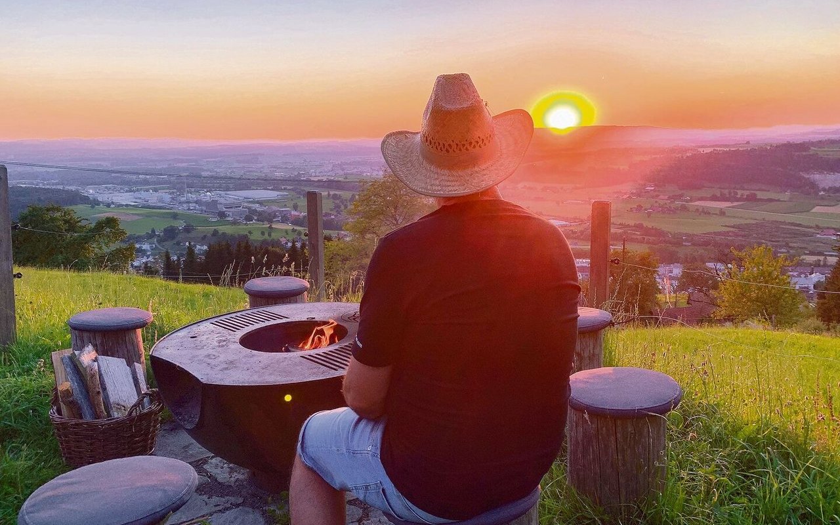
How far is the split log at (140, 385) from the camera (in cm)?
386.9
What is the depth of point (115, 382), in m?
3.686
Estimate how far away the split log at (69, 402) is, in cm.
353.3
